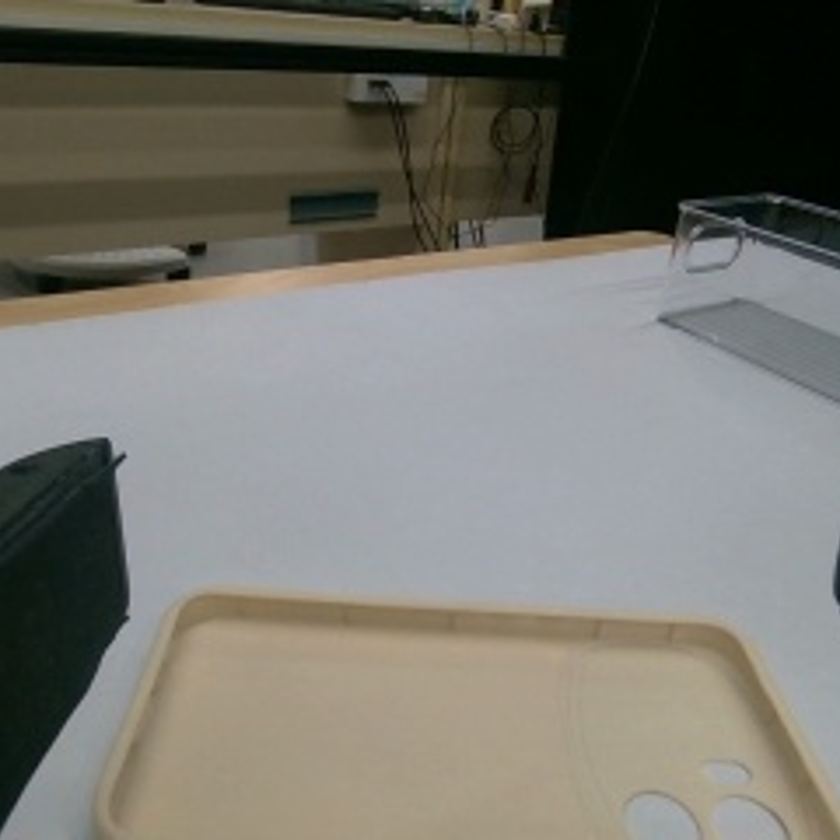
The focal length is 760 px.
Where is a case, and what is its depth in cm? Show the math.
Pixel: (446, 726)
Opposite edges: (127, 715), (785, 715)
Size in pixels = 785 - 127 = 658 px
Actual size: about 17.4 cm
Distance = focal length * actual size / size in pixels = 760 * 17.4 / 658 = 20.1 cm
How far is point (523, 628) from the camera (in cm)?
23.1
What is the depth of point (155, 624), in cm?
22.4
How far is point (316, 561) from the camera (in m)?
0.254
